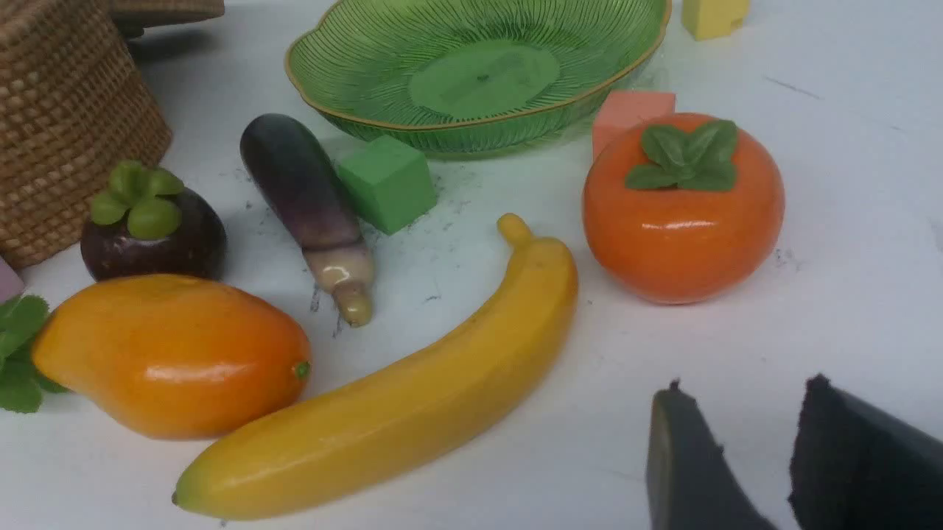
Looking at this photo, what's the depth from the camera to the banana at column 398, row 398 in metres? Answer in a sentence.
The range from the camera to the banana at column 398, row 398 is 0.230 m.
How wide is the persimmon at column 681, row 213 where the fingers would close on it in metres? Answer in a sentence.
The real-world width of the persimmon at column 681, row 213 is close to 0.079 m.
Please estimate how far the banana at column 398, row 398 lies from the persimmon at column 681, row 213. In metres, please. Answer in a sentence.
The Euclidean distance from the banana at column 398, row 398 to the persimmon at column 681, row 213 measures 0.126 m.
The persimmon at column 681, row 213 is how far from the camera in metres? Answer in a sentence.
The camera sees the persimmon at column 681, row 213 at a depth of 0.255 m.
